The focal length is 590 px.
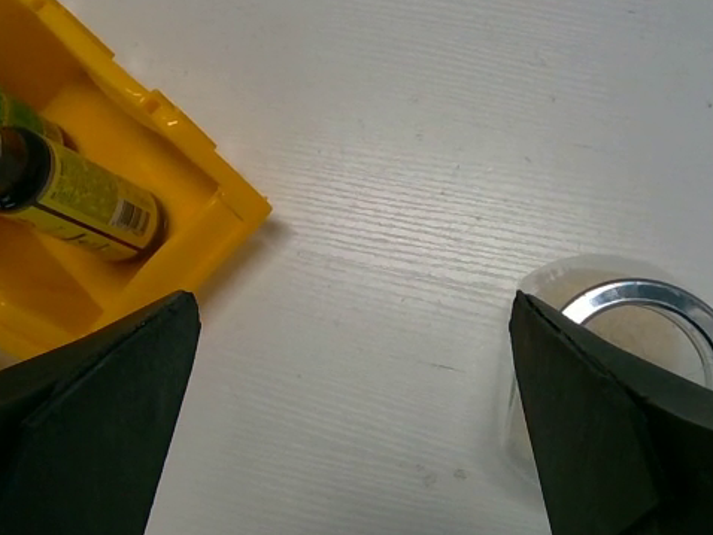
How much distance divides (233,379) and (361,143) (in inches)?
5.84

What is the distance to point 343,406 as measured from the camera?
308mm

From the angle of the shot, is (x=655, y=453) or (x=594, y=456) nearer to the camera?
(x=655, y=453)

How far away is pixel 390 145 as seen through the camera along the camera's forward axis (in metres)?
0.328

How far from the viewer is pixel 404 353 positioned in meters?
0.307

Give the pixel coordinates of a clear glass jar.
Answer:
(646, 340)

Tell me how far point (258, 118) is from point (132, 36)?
0.105 m

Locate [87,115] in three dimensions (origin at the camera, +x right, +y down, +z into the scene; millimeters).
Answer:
(-165, -94, 359)

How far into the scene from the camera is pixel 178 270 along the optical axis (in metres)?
0.296

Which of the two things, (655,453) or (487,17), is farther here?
(487,17)

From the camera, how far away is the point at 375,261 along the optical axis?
12.53 inches

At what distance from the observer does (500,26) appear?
329 millimetres

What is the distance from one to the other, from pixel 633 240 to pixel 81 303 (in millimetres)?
295

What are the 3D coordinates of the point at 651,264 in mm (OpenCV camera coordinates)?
(152, -2, 294)

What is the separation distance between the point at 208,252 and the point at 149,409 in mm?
183

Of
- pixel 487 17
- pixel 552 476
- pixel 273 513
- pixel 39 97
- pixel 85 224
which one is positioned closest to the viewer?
pixel 552 476

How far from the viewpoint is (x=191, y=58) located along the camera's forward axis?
35.7 cm

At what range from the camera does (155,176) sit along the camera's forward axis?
1.130 feet
